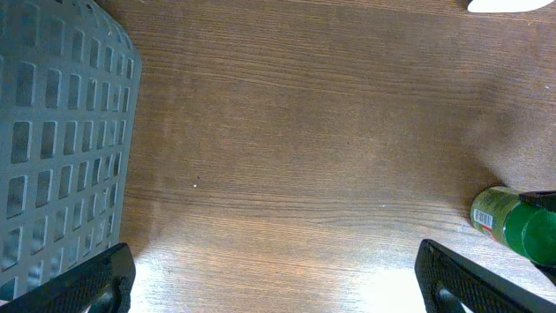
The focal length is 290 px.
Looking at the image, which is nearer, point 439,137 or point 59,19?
point 59,19

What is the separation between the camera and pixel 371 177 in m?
0.367

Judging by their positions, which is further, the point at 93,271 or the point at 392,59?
the point at 392,59

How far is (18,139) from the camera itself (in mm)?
183

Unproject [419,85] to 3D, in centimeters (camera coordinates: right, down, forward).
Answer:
(17.6, -8.8, 35.5)

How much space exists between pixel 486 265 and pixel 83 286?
0.460 meters

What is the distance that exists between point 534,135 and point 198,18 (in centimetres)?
44.6

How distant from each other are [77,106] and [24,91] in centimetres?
5.8

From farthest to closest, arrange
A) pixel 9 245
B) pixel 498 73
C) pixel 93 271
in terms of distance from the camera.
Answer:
pixel 498 73, pixel 9 245, pixel 93 271

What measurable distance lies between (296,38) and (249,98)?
93 millimetres

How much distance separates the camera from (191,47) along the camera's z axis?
0.356 metres

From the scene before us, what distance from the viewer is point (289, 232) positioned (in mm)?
377

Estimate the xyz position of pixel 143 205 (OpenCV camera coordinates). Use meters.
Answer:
(-0.178, 0.066, 0.378)

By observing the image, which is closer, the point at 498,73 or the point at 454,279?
the point at 454,279

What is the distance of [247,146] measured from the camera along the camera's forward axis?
36.7cm

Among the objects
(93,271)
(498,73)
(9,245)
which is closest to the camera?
(93,271)

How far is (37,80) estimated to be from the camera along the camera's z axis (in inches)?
7.43

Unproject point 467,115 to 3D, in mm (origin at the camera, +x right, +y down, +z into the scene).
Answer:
(238, -52, 357)

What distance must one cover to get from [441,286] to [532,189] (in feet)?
1.310

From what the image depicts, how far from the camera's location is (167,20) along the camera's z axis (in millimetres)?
353

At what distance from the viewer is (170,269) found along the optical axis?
386 millimetres

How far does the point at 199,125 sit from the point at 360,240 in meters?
0.256

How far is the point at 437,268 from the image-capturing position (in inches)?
3.26
